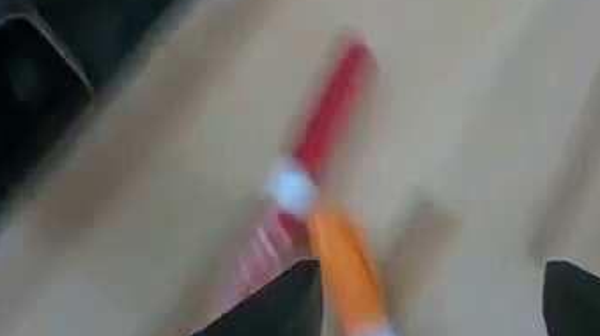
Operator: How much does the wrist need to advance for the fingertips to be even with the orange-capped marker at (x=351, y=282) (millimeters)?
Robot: 41
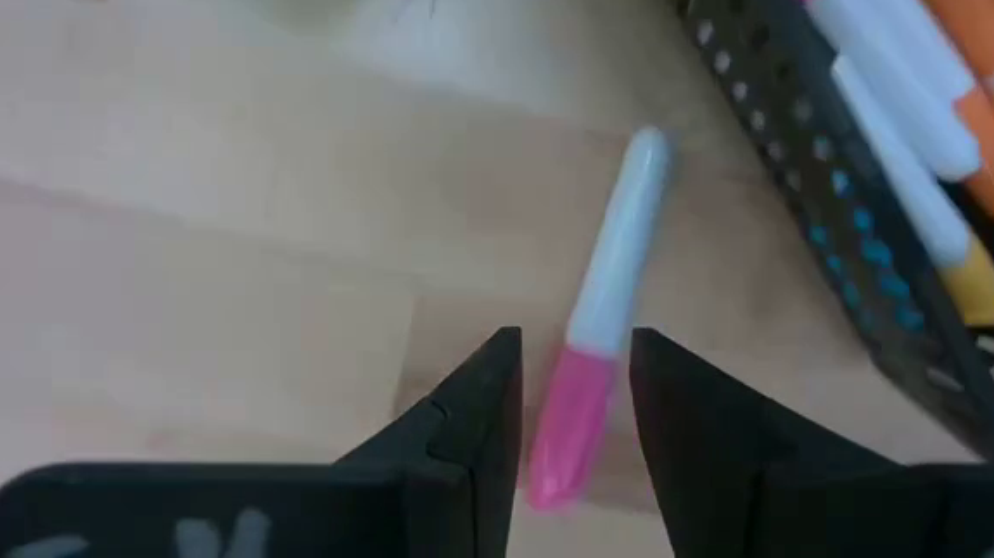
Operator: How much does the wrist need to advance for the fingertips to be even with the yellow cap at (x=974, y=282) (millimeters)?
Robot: 11
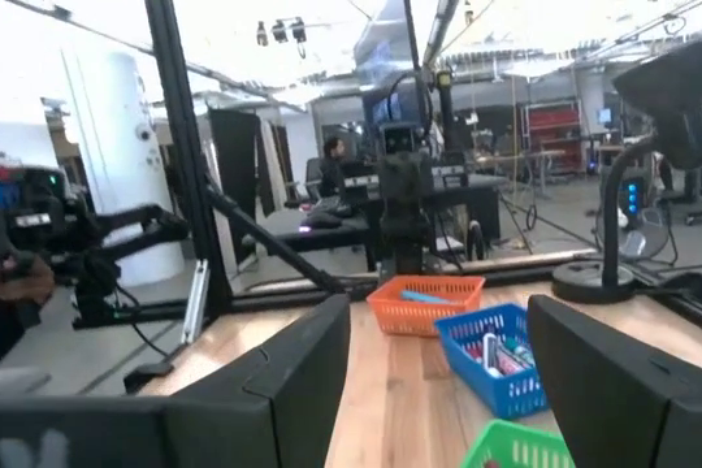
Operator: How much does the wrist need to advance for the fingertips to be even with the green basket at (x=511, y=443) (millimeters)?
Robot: 137
